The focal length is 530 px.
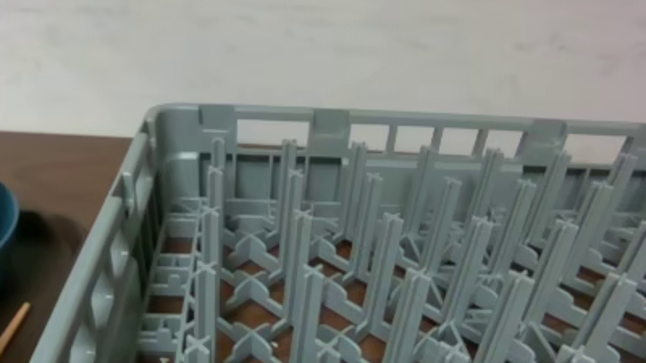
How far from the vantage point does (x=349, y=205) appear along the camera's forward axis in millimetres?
440

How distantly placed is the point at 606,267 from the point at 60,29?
1.835 ft

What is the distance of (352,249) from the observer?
1.343ft

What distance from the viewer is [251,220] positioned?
42.9 cm

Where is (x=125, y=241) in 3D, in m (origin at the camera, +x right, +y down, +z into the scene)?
(-0.114, 0.034, 0.290)

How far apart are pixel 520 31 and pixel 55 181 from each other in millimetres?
494

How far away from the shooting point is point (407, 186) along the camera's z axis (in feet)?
1.521

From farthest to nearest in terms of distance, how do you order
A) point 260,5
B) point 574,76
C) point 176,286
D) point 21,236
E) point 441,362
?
point 574,76 → point 260,5 → point 21,236 → point 176,286 → point 441,362

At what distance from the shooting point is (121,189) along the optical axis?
11.63 inches

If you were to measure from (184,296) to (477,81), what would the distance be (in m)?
0.404

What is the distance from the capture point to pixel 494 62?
590 mm

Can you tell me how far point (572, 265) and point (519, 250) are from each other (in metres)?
0.039

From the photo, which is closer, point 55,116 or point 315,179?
point 315,179

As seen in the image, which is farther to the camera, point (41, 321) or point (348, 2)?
point (348, 2)

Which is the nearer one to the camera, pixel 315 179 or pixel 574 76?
pixel 315 179

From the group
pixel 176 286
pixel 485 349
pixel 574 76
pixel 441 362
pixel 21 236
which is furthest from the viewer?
pixel 574 76

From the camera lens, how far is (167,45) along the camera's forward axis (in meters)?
0.550

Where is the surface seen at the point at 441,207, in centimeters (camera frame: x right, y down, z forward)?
(8.7, 2.0, 40.3)

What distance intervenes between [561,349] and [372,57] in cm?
34.9

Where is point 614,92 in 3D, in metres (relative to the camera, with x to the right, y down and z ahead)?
(0.314, -0.095, 0.618)

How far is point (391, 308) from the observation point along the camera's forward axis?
1.196 ft

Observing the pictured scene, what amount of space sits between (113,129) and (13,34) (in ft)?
0.465

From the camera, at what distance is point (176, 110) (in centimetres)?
40.9
